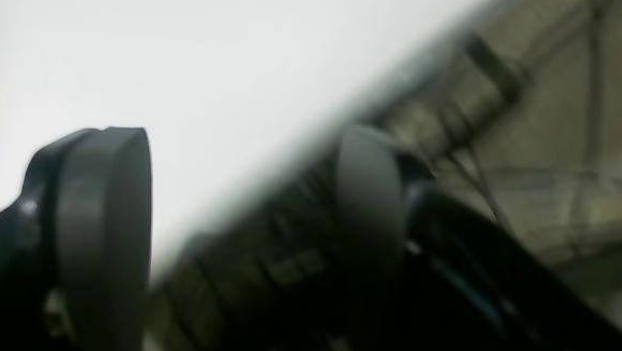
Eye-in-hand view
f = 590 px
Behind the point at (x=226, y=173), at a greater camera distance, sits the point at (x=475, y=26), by 0.026 m.
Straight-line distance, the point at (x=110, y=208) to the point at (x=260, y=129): 0.082 m.
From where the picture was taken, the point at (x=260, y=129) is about 0.162 m away.
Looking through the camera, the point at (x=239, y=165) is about 0.158 m away.
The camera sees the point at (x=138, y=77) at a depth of 0.161 m.
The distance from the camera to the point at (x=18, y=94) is 0.155 m.
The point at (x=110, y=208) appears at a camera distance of 0.083 m.
